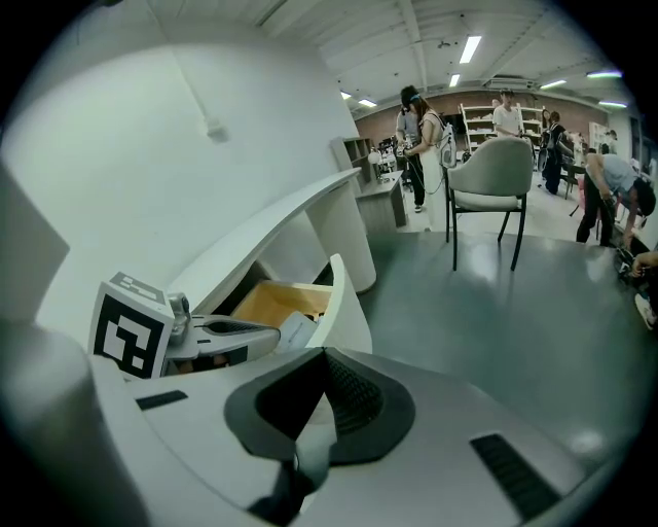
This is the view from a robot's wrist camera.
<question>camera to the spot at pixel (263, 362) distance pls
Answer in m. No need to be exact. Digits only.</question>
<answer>0.08</answer>
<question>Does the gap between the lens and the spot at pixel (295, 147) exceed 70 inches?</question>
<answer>Nope.</answer>
